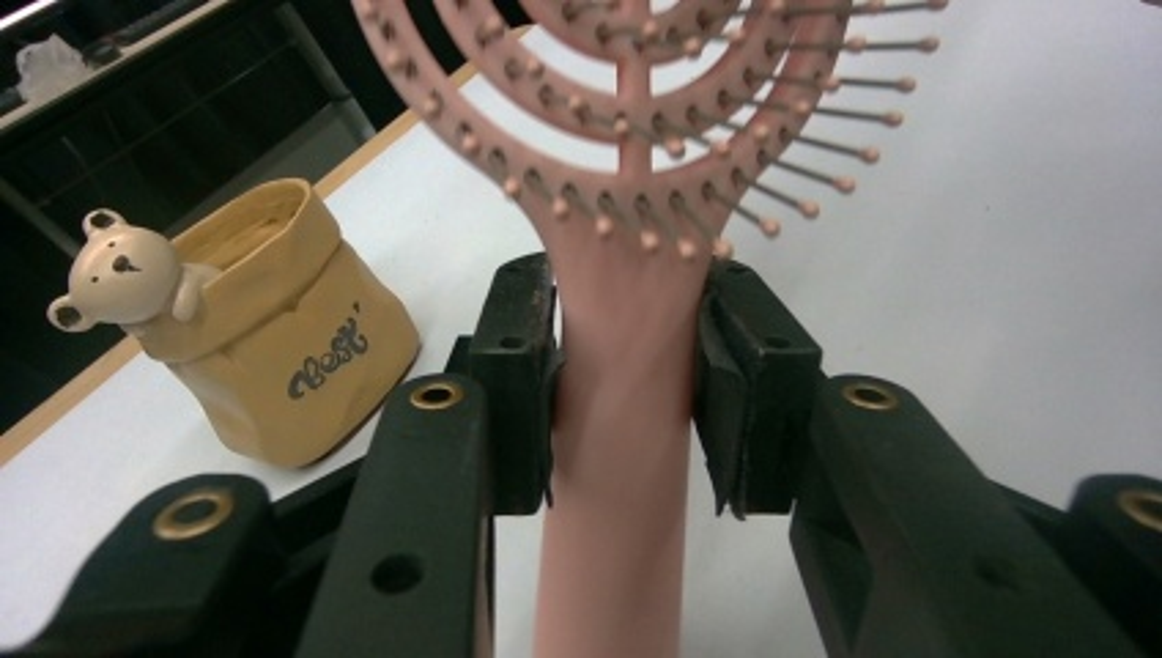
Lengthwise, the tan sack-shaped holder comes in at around ten centimetres.
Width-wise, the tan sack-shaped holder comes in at seven centimetres.
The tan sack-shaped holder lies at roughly twenty centimetres from the camera.
